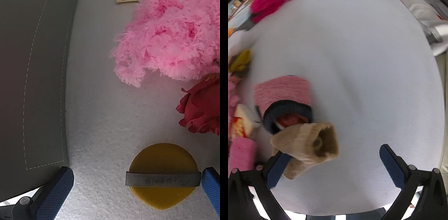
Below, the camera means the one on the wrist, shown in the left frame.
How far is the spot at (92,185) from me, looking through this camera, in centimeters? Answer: 12.0 centimeters
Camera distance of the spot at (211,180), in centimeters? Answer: 7.8 centimeters
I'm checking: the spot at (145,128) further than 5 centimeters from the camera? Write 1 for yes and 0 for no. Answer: 1
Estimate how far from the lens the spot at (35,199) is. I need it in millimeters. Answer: 72 millimeters
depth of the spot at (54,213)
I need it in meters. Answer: 0.076 meters
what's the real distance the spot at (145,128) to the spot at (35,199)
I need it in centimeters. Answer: 9.1 centimeters
